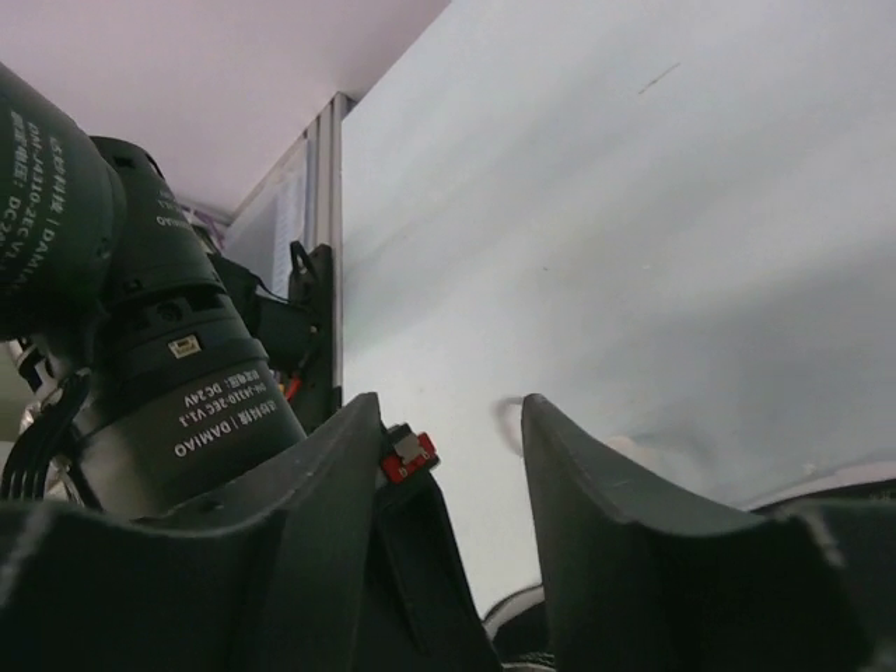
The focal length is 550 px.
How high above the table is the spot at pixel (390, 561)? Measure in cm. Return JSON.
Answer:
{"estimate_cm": 13.6}
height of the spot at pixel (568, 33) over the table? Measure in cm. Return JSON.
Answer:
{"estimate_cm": 0.0}
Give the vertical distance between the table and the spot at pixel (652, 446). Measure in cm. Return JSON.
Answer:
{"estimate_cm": 0.0}
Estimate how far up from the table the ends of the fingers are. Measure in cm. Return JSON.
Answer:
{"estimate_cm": 14.4}
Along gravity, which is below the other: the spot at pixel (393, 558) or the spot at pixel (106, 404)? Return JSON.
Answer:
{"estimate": "spot at pixel (393, 558)"}
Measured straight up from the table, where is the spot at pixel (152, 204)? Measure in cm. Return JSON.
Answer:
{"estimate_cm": 21.6}
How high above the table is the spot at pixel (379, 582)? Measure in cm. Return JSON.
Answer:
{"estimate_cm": 13.4}
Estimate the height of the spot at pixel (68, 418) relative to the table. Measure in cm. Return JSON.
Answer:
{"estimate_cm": 22.1}
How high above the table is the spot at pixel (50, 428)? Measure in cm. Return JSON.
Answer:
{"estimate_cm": 22.3}
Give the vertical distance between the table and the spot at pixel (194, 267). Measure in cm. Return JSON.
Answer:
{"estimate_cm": 20.2}
